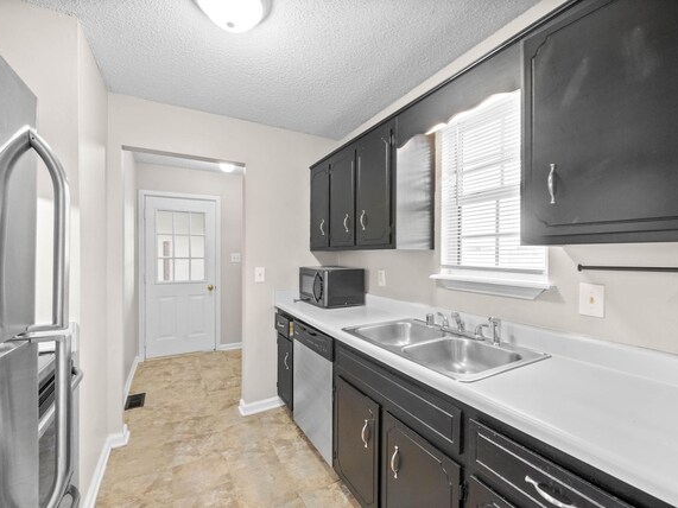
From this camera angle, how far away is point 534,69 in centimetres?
110

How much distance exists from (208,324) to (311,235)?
88.4 inches

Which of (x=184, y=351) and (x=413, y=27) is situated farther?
(x=184, y=351)

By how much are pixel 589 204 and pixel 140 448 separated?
9.40 ft

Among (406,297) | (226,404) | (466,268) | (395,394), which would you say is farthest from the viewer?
(226,404)

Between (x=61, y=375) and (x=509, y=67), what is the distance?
1670 mm

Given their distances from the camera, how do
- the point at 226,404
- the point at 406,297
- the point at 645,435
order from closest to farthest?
the point at 645,435
the point at 406,297
the point at 226,404

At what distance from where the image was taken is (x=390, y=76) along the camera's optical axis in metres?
2.00

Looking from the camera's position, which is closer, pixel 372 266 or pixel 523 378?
pixel 523 378

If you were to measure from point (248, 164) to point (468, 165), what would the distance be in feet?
5.75

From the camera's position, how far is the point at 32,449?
67 centimetres

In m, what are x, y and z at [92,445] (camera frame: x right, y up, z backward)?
(-1.37, -1.07, -1.79)

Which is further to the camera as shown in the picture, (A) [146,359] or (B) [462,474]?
(A) [146,359]

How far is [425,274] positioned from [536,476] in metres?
1.33

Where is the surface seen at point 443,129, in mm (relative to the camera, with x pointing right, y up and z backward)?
(640, 759, -1950)

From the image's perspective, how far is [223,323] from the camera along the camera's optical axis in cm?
431

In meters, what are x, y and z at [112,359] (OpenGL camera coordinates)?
(-1.58, -0.73, -2.25)

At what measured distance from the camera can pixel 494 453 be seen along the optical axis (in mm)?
929

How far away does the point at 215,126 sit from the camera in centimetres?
257

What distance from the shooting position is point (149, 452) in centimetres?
215

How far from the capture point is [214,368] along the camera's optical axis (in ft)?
11.9

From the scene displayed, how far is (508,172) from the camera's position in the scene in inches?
63.2

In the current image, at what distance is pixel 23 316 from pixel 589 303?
1.72m
